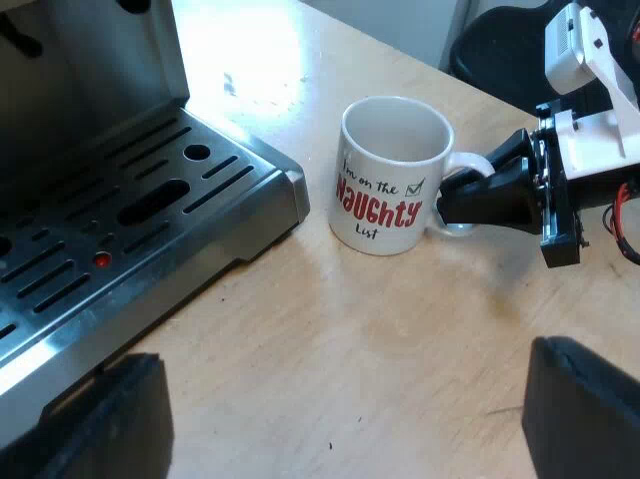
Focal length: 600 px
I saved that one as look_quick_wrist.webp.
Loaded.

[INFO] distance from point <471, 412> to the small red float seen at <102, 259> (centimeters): 25
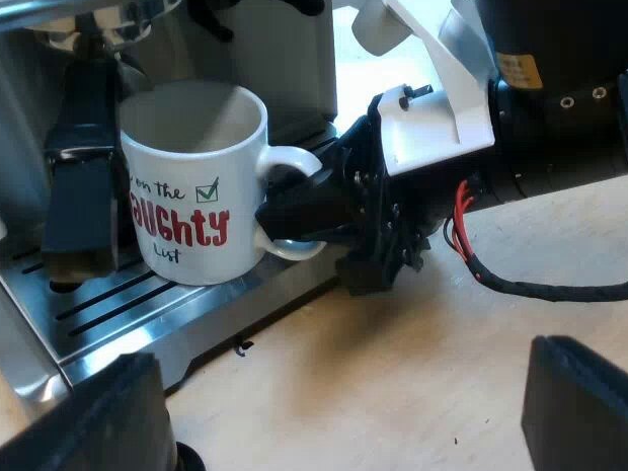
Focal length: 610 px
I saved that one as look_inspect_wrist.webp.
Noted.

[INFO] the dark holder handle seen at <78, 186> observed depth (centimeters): 21
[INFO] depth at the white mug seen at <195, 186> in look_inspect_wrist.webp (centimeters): 32
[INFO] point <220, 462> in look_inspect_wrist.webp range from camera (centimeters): 34
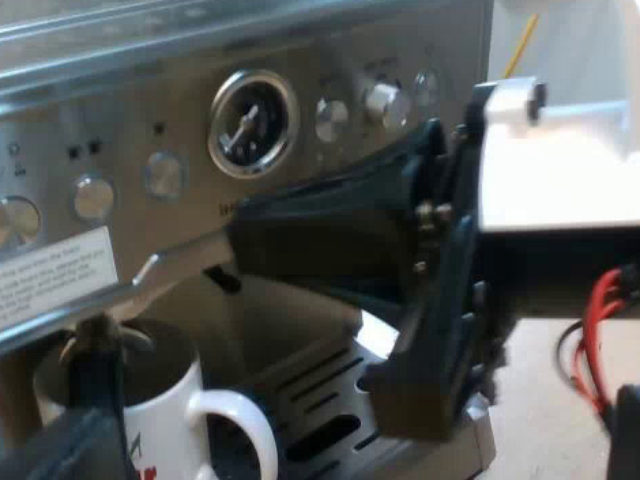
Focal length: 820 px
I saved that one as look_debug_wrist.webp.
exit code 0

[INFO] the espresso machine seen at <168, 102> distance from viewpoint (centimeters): 31
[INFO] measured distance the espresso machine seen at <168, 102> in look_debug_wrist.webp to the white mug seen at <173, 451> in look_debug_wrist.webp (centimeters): 19
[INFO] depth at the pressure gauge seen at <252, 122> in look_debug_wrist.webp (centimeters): 34
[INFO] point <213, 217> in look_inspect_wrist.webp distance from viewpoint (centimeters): 33
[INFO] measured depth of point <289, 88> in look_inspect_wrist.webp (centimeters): 48
